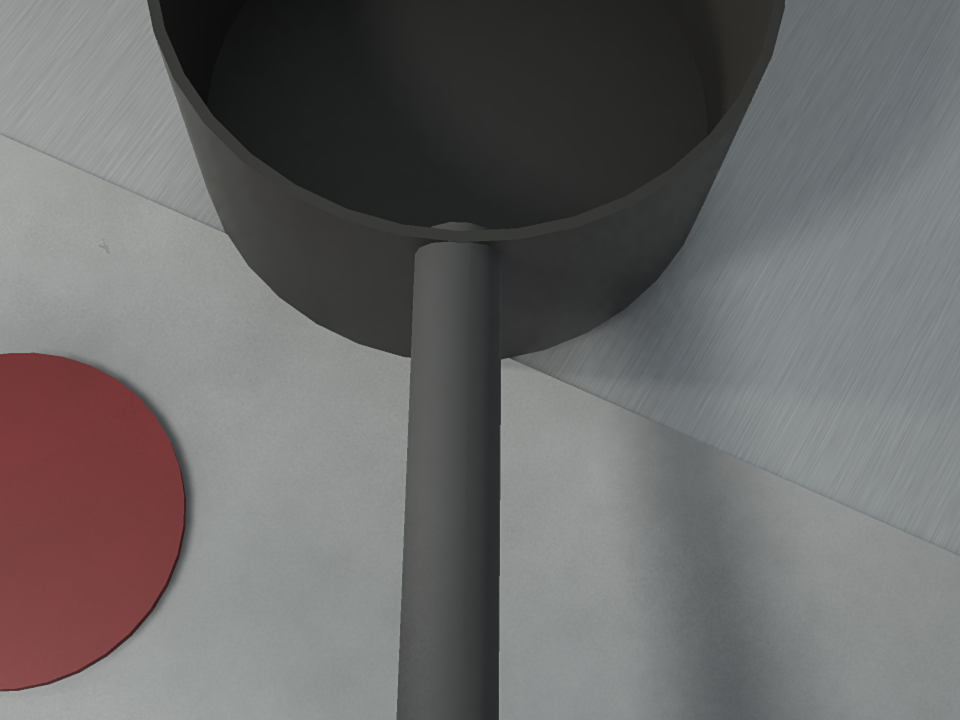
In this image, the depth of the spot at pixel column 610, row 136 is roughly fifty-one centimetres.
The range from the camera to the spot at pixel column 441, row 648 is thirty-four centimetres.
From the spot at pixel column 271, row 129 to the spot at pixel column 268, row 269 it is six centimetres.
